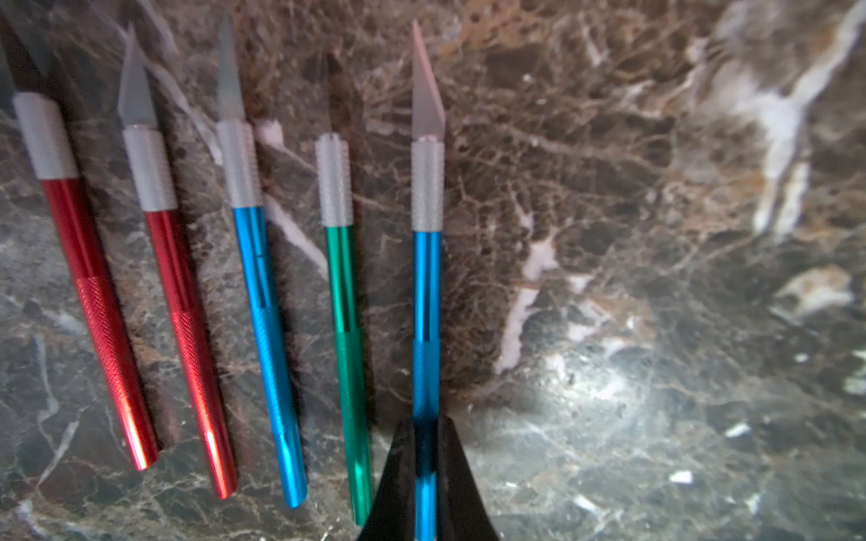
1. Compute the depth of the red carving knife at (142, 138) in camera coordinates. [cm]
That's 8 centimetres.
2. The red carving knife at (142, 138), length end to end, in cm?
13 centimetres.
